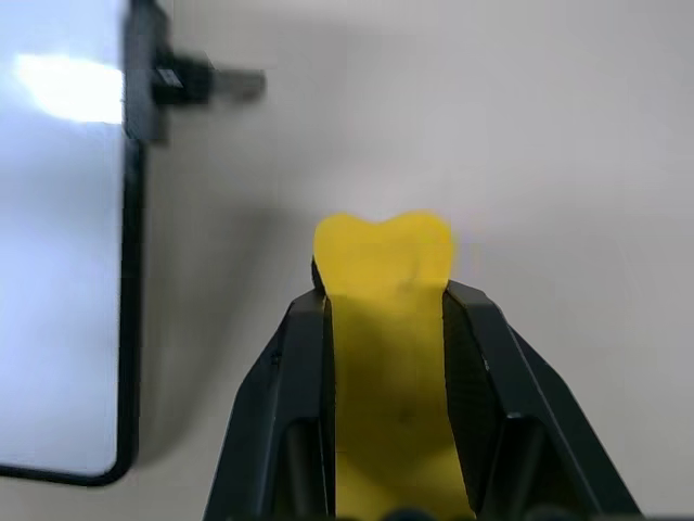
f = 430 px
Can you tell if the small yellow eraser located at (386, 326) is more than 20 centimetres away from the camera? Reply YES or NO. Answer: NO
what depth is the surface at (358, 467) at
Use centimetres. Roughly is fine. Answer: Around 9 centimetres.
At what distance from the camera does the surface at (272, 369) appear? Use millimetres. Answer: 69 millimetres, roughly.
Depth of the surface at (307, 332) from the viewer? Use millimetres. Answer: The camera is 76 millimetres from the surface at (307, 332).
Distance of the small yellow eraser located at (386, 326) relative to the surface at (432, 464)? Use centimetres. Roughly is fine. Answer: I get 3 centimetres.
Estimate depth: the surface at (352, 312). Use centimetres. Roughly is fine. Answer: Depth: 9 centimetres.
